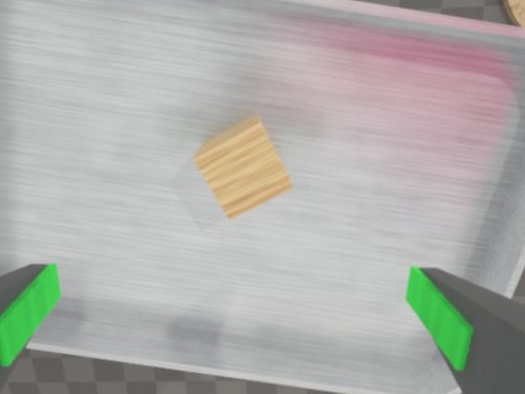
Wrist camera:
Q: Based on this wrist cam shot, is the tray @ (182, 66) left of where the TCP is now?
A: Yes
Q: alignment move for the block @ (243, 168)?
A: Right by 0.4 cm and up by 1.3 cm
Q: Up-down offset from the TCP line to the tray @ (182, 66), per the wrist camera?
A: Up by 6.2 cm
